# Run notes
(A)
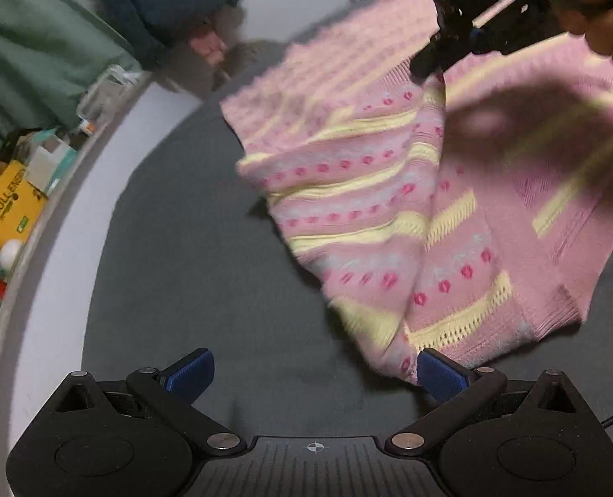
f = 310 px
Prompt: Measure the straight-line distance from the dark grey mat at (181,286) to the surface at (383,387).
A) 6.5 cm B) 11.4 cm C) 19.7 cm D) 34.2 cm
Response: C

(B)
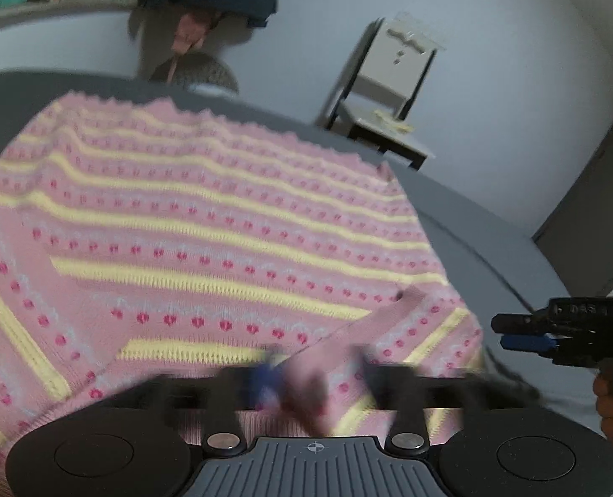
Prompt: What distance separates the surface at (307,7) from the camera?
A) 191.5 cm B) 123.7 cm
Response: B

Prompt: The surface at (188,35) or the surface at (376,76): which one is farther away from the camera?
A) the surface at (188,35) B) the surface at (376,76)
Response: B

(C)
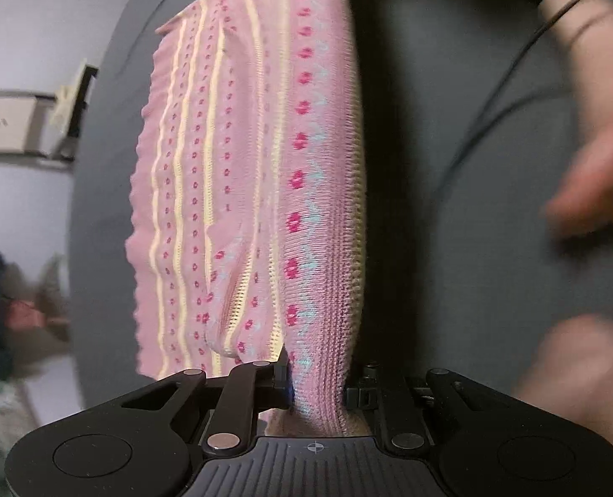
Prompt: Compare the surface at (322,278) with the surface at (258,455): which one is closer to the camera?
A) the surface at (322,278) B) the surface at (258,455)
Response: B

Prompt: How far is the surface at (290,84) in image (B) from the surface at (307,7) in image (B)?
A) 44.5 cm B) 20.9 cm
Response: A

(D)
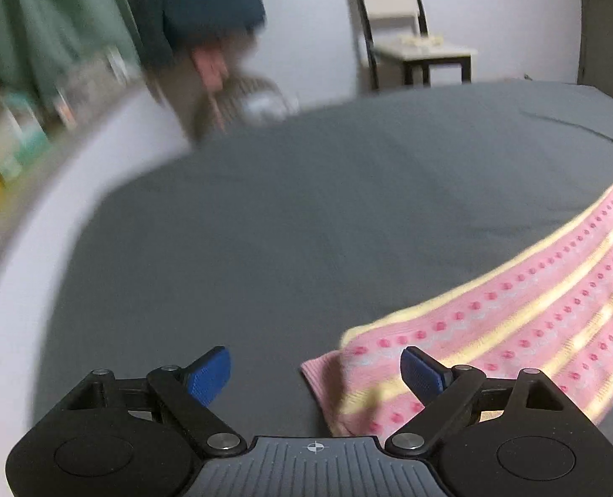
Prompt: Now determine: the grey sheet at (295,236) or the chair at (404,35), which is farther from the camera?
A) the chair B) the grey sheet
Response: A

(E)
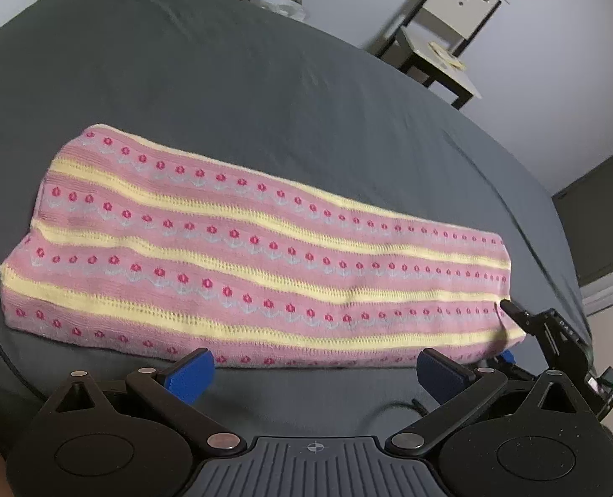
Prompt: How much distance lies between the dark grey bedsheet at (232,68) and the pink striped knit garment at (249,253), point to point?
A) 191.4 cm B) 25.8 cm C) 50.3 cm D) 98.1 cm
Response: B

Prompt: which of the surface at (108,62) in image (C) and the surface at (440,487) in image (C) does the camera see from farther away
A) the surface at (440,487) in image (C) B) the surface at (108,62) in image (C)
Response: B

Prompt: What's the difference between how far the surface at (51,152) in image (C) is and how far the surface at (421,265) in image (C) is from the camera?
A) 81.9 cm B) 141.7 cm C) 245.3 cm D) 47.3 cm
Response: A

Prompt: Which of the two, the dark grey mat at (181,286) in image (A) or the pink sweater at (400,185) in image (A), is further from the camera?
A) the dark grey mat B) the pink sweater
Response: A

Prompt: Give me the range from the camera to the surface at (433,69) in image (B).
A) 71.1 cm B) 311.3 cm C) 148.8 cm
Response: C

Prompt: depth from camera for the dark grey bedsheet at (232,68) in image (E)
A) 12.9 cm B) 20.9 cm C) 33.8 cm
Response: C

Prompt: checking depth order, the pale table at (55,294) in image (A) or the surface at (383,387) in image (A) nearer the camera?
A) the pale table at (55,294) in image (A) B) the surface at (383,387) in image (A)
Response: B

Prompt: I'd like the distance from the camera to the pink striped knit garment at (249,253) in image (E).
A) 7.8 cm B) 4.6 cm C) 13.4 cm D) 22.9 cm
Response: D

